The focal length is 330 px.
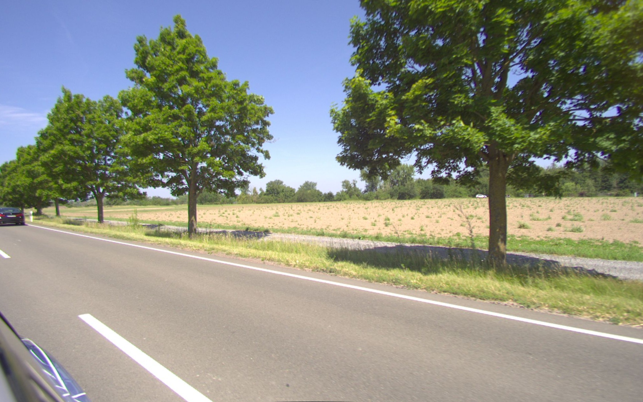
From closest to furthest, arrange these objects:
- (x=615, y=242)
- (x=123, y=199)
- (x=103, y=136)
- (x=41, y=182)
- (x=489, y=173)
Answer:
(x=489, y=173)
(x=615, y=242)
(x=103, y=136)
(x=123, y=199)
(x=41, y=182)

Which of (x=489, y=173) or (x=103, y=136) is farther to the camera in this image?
(x=103, y=136)

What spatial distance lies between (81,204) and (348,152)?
26.6 m

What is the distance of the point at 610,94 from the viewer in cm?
600

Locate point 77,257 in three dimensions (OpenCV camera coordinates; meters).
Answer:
(-7.17, 1.68, 10.03)

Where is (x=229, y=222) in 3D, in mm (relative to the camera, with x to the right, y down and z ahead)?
(-10176, 2553, 39017)

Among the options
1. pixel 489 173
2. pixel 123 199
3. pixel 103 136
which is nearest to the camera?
pixel 489 173

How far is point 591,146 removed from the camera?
596 centimetres

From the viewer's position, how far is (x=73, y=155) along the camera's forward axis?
80.5ft

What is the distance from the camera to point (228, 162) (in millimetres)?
16753

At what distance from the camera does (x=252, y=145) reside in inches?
707

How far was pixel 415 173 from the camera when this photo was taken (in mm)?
7983

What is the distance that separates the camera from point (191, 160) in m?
18.2

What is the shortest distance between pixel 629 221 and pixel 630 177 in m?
24.7

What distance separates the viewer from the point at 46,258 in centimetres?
986

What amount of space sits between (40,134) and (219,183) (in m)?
17.7

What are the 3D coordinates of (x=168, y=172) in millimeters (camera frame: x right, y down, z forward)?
(-7441, -1327, 16854)

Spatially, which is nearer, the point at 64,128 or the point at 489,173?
the point at 489,173

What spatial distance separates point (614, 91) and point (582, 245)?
482 inches

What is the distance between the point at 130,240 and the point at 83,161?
16379mm

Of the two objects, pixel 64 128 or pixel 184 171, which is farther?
pixel 64 128

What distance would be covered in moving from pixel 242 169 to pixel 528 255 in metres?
15.9

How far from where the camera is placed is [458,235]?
20302 mm
